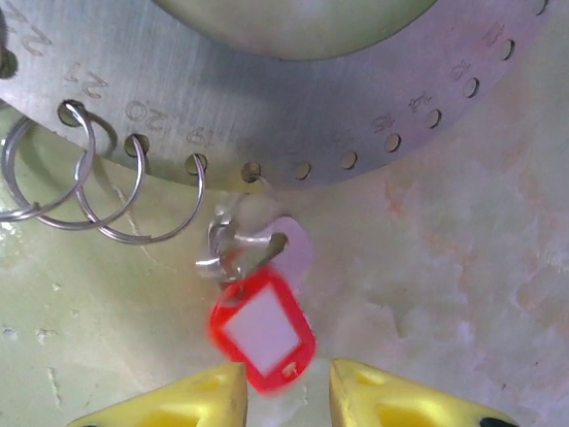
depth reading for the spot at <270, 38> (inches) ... 3.1
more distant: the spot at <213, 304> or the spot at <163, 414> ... spot at <213, 304>
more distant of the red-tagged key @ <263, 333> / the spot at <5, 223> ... red-tagged key @ <263, 333>
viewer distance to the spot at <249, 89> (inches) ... 3.2
